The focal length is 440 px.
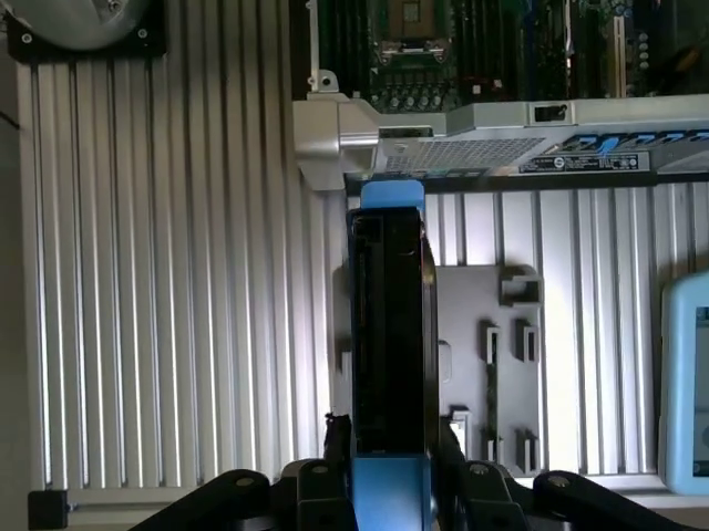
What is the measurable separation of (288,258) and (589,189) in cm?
31.7

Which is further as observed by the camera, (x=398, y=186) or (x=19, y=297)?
(x=19, y=297)

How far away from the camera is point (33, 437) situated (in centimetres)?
45.5

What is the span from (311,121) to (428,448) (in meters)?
0.22

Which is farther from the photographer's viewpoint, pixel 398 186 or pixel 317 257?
pixel 317 257

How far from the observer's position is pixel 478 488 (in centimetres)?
9.2

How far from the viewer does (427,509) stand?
4.35 inches

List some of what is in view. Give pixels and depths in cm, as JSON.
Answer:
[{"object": "grey fixture plate", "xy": [486, 366], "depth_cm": 43.5}, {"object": "open computer case", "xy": [465, 132], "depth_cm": 28.4}, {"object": "disk", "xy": [388, 332], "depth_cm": 11.8}]

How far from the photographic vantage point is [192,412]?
0.45 m

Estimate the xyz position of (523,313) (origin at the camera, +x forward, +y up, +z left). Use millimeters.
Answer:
(438, -43, -171)

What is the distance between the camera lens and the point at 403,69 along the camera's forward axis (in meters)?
0.43

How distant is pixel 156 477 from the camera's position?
45.3 cm

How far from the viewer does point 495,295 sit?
17.30 inches

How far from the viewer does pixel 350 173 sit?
39.1 cm

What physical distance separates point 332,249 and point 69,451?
35.1 centimetres

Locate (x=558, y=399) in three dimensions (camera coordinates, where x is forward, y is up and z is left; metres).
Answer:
(0.444, -0.133, -0.211)

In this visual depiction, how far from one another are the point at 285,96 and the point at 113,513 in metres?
0.47
